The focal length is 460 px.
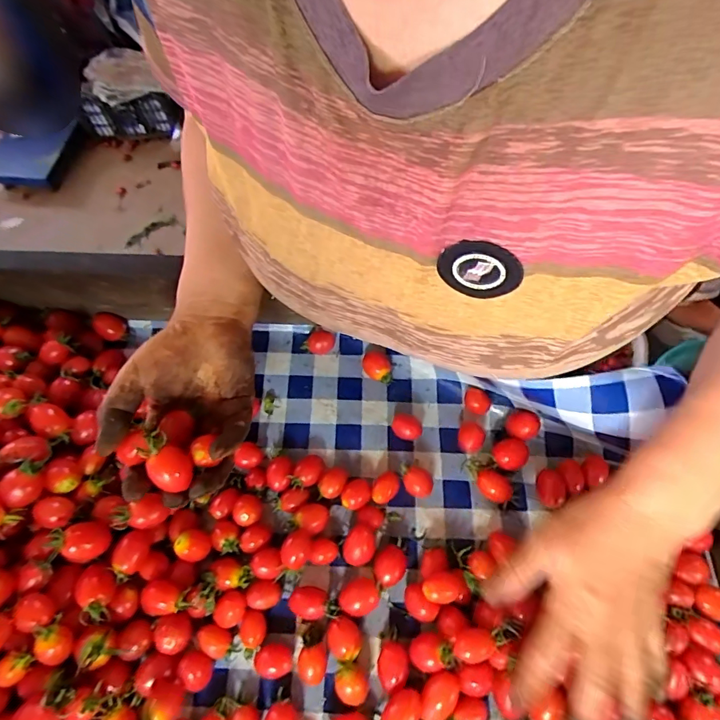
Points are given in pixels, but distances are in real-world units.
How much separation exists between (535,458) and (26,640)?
41.7cm

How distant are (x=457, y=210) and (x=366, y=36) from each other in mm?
76

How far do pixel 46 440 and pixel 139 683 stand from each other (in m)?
0.197

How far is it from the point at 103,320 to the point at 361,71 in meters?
0.381

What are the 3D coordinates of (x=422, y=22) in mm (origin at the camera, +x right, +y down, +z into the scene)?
(23, -125, 168)

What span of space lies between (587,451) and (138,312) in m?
0.444

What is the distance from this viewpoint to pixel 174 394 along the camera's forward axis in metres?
0.329

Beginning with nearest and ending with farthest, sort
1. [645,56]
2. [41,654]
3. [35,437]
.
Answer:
[645,56] → [41,654] → [35,437]

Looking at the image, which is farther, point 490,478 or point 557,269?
point 490,478

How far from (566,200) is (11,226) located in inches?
69.62

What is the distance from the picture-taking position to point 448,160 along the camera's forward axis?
0.184 metres

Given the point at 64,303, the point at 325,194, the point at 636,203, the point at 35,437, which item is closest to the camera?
the point at 636,203

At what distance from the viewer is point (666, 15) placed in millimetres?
132

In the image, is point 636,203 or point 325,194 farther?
point 325,194

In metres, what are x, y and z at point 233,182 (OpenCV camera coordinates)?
(-0.071, -0.101, 0.258)

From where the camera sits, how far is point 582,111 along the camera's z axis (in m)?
0.155

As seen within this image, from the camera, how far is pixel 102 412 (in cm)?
29.3

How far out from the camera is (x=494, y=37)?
157 mm

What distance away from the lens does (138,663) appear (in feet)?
1.146

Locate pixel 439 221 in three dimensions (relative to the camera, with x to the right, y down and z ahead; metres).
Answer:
(0.035, -0.061, 0.200)

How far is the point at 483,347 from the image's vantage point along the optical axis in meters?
0.239

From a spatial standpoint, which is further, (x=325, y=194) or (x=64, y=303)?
(x=64, y=303)

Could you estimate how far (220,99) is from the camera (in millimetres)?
226
